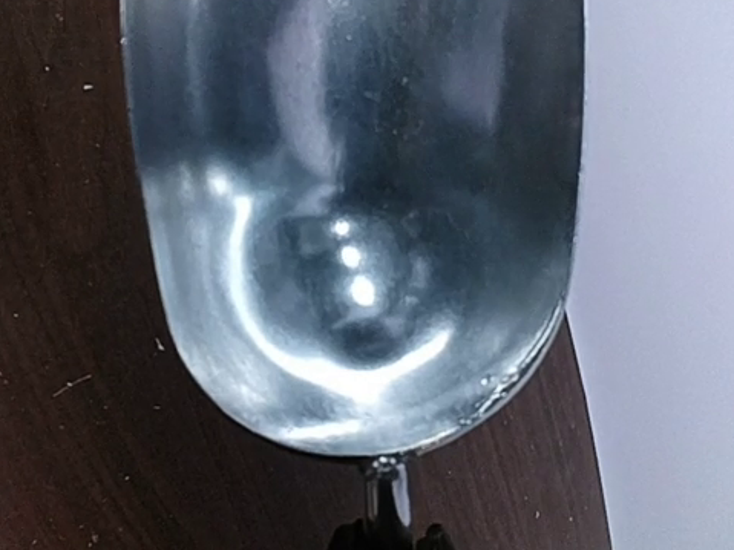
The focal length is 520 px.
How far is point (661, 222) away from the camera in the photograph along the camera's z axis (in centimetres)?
46.1

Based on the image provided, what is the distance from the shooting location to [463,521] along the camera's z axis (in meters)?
0.352

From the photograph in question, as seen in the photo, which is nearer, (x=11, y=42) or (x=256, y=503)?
(x=11, y=42)

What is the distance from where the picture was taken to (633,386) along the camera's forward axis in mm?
524

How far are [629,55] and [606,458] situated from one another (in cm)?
46.4

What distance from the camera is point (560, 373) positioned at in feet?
1.642

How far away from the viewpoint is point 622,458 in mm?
554

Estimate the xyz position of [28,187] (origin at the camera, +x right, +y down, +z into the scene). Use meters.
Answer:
(-0.139, -0.035, 0.180)

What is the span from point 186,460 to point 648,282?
468mm

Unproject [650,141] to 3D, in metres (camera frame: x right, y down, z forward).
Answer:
(0.277, -0.130, 0.445)

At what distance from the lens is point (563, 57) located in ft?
0.243

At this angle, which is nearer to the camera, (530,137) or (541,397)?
(530,137)

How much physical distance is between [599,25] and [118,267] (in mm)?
477

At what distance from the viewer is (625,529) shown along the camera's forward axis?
1.882ft

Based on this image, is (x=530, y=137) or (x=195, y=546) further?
(x=195, y=546)

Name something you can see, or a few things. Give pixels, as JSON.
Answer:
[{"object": "metal scoop", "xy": [345, 180]}]

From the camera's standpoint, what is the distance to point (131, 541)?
187mm

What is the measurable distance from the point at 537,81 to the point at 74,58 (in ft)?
0.700
